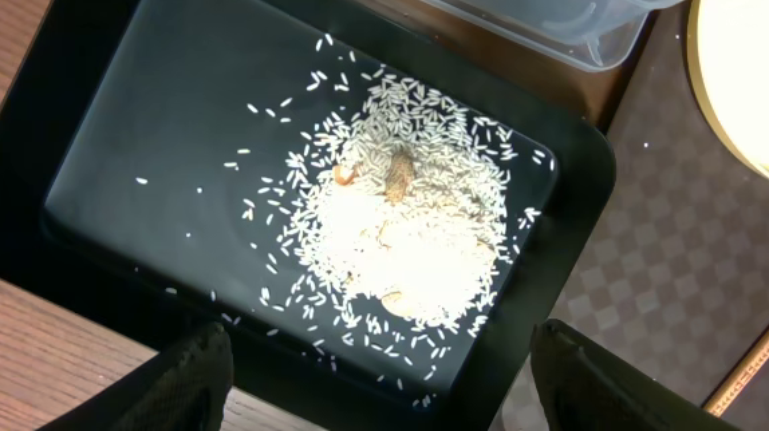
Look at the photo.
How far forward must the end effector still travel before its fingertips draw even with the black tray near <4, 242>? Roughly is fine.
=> approx. 11cm
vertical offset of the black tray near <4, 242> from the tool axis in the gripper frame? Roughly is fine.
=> 5cm down
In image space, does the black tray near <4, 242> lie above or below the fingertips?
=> above
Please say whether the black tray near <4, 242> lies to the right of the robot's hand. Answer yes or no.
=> no
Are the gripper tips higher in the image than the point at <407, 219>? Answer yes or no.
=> no
